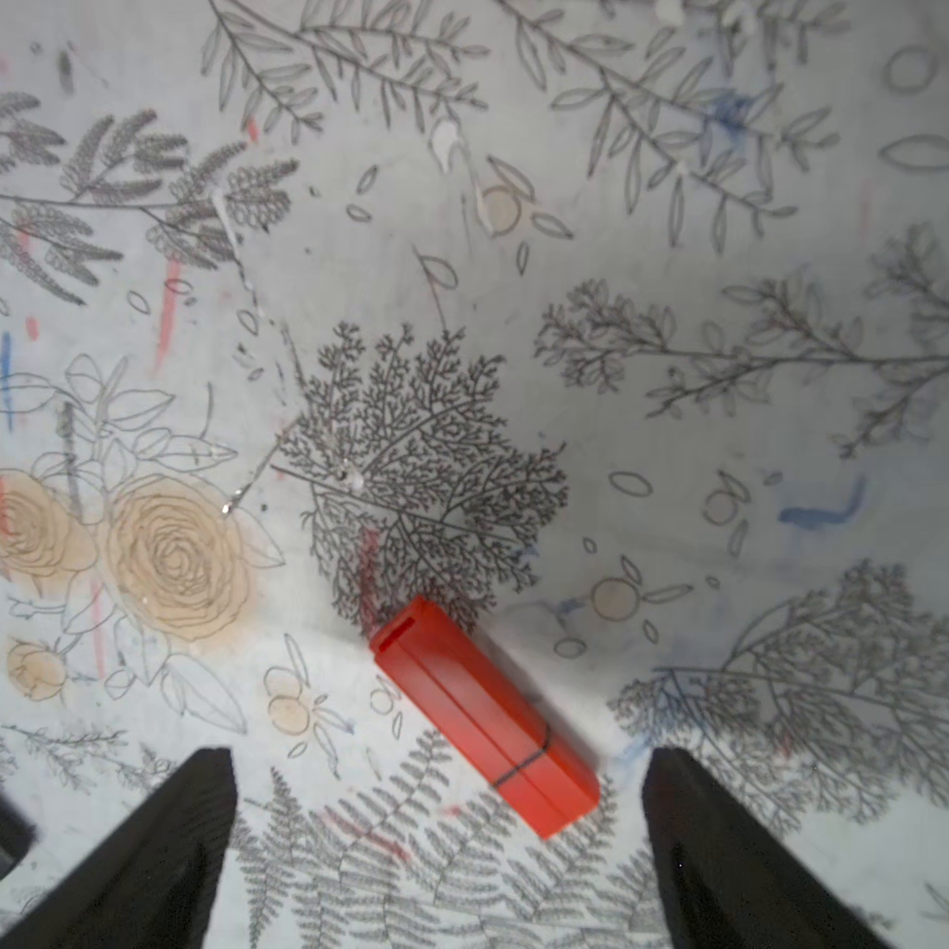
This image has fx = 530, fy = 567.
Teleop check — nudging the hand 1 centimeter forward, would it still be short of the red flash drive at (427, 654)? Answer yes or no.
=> Yes
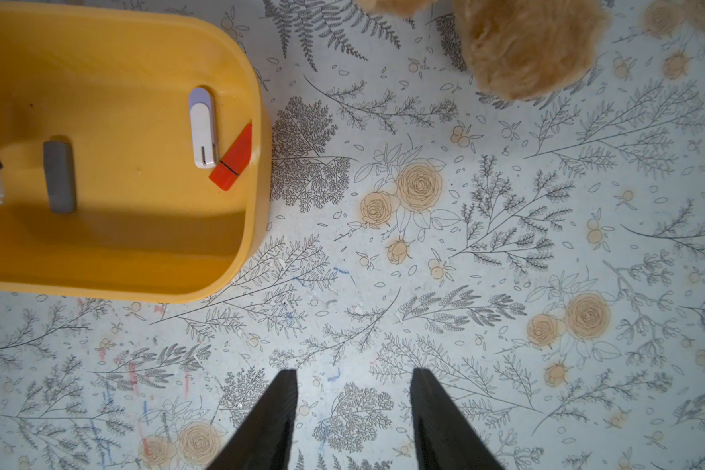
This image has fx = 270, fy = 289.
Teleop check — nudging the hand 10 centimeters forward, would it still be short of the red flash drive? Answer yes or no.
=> Yes
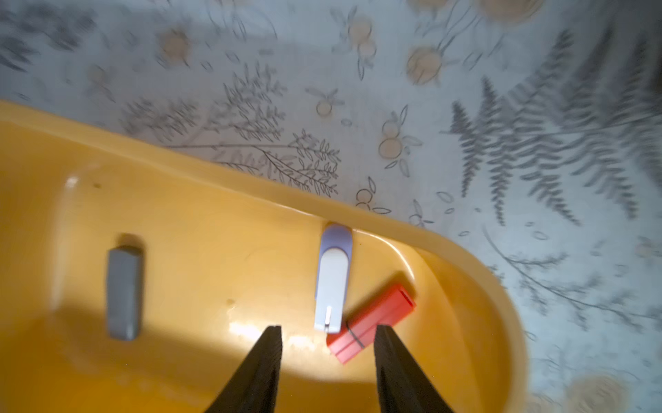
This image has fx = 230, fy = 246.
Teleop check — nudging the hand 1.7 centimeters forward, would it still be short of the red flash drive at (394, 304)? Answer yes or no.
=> Yes
